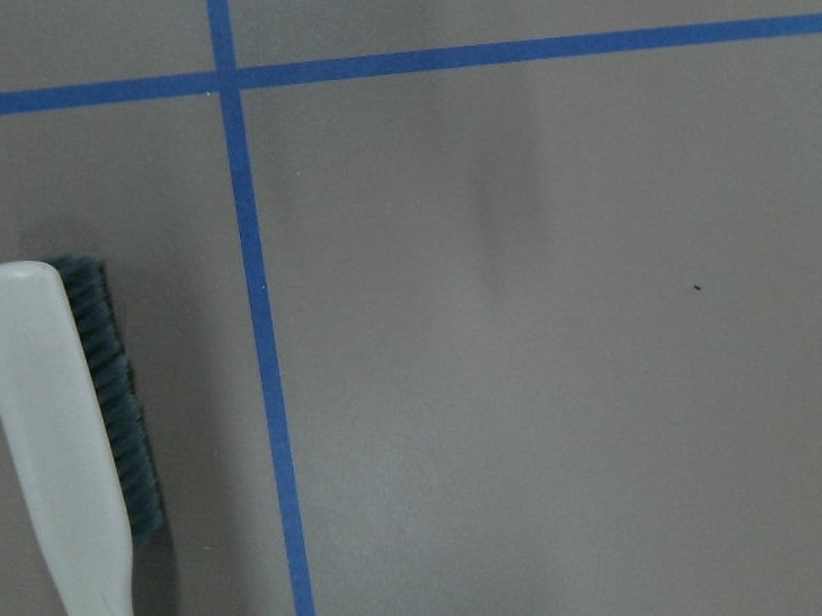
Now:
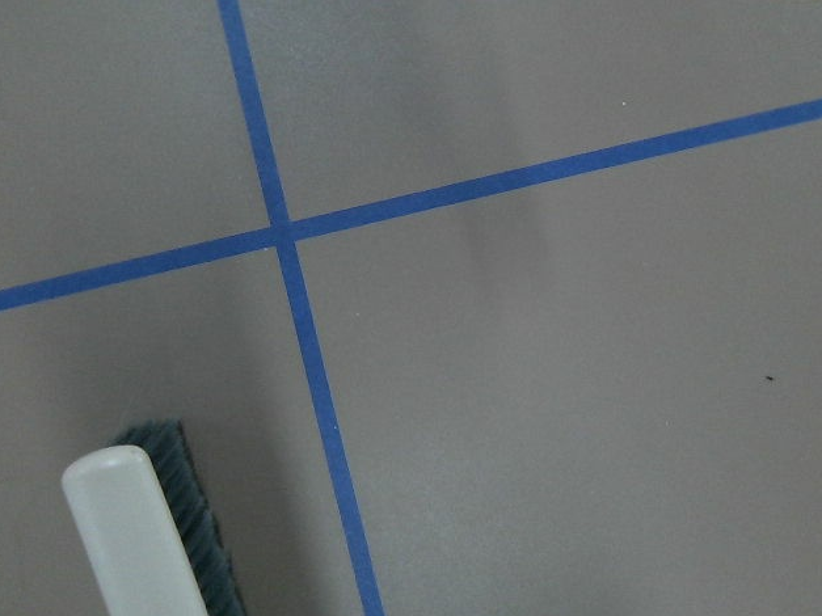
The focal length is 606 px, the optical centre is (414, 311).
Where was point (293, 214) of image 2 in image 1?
[240, 61]
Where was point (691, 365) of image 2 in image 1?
[621, 265]
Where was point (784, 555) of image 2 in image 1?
[687, 458]
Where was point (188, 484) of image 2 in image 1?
[103, 323]
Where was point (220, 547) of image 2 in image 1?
[132, 394]
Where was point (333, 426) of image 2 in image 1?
[261, 285]
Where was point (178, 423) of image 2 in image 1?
[100, 264]
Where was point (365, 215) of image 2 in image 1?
[315, 72]
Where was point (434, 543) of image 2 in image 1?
[352, 413]
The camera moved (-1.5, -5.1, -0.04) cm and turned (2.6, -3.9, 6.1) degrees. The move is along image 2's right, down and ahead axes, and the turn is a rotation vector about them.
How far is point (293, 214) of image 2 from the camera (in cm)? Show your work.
In image 1: (240, 61)
Lens distortion: small
Without the rotation = (240, 61) rotated by (-2.6, 3.9, -6.1) degrees = (263, 114)
Parallax in y = 114 - 214 = -100 px
Pixels from centre = 114 - 311 = -197 px
Depth = (focal length · move down - pixels from centre · move ahead) / parallax = (606 · (-5.1) - (-197) · (-0.04)) / (-100) = (-3090.6 - 7.88) / (-100) = -3098.48 / (-100) = 31.0 cm
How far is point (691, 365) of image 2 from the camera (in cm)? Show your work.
In image 1: (621, 265)
Lens distortion: small
Without the rotation = (621, 265) rotated by (-2.6, 3.9, -6.1) degrees = (663, 267)
Parallax in y = 267 - 365 = -98 px
Pixels from centre = 267 - 311 = -44 px
Depth = (focal length · move down - pixels from centre · move ahead) / parallax = (606 · (-5.1) - (-44) · (-0.04)) / (-98) = (-3090.6 - 1.76) / (-98) = -3092.36 / (-98) = 31.6 cm
